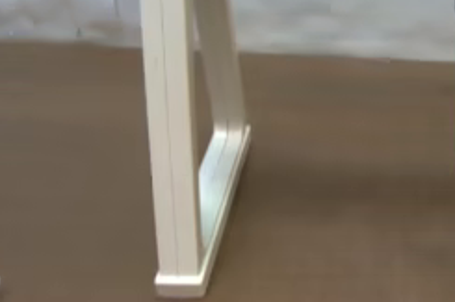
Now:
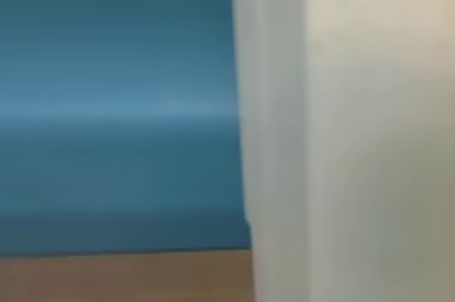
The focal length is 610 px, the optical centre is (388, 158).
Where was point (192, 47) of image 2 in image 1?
out of view
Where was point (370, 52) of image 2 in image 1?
out of view
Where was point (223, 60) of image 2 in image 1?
out of view
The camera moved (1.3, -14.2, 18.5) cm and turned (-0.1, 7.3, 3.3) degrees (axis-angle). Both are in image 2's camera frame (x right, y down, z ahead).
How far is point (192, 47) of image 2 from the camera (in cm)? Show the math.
Same point in image 1: out of view, so can't triangulate
Estimated depth: about 8.4 cm
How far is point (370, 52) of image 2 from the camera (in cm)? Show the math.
Same point in image 1: out of view, so can't triangulate
Estimated depth: about 6.1 cm
